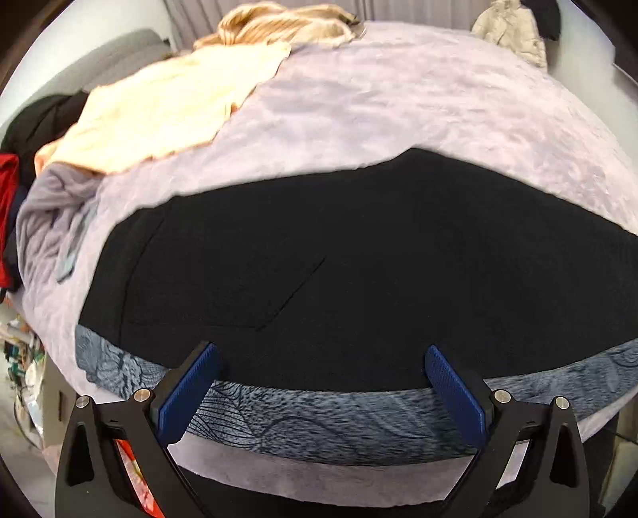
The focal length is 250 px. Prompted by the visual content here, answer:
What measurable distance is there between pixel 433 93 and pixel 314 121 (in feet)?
0.599

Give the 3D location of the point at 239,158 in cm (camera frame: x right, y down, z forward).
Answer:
(-8.3, -11.8, 22.5)

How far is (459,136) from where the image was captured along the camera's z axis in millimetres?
195

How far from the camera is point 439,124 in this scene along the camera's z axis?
20.7 cm

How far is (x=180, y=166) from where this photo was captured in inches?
9.70

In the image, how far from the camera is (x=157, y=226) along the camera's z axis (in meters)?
0.191

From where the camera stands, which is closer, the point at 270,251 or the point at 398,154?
the point at 270,251

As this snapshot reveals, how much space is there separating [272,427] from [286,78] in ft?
1.465

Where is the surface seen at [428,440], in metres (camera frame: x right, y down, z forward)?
(0.054, 0.084, 0.094)

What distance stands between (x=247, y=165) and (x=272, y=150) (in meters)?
0.029

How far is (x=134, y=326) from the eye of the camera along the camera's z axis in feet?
0.484

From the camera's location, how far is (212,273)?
5.83 inches

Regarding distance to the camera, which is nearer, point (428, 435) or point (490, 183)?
point (428, 435)

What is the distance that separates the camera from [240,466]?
0.331ft

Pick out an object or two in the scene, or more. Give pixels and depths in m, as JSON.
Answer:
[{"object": "bed", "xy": [398, 104], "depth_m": 0.237}, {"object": "peach towel", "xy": [159, 119], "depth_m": 0.319}]

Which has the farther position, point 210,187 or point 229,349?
point 210,187

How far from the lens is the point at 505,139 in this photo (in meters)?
0.188

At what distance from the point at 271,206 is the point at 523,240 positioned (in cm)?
18.4
